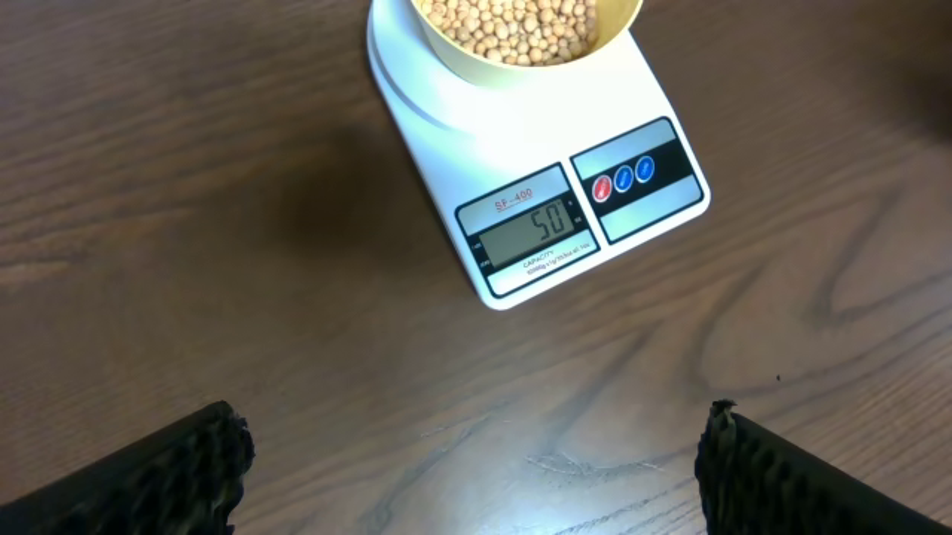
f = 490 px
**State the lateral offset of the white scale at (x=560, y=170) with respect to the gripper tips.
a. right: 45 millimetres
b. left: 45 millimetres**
a. right: 45 millimetres

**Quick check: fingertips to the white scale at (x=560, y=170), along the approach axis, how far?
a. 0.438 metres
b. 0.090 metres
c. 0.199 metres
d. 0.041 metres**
c. 0.199 metres

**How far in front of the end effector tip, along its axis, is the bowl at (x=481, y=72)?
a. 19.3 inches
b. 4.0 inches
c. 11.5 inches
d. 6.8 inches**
d. 6.8 inches

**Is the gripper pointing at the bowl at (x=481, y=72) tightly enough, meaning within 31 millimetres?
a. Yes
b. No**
b. No

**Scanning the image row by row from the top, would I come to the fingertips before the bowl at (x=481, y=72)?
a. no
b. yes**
a. no

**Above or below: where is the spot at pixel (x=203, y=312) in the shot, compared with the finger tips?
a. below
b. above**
b. above

